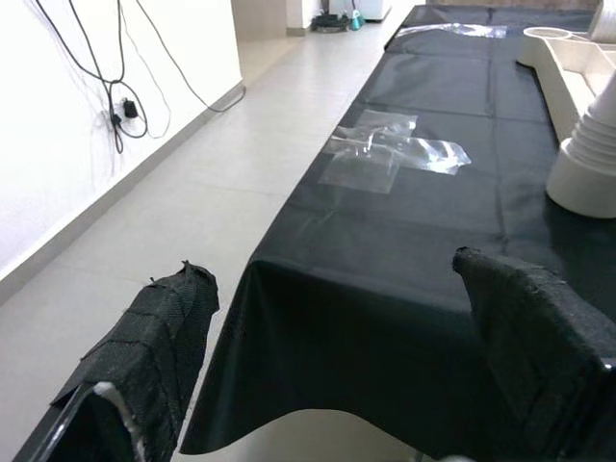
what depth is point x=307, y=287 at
26.3 centimeters.
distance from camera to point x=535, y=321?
7.2 centimeters from the camera.
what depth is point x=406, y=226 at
Depth: 29.6 centimeters.
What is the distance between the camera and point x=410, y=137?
It's about 40.6 centimeters away.
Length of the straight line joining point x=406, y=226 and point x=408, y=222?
Just about 0.6 centimeters.
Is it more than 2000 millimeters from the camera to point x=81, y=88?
No.
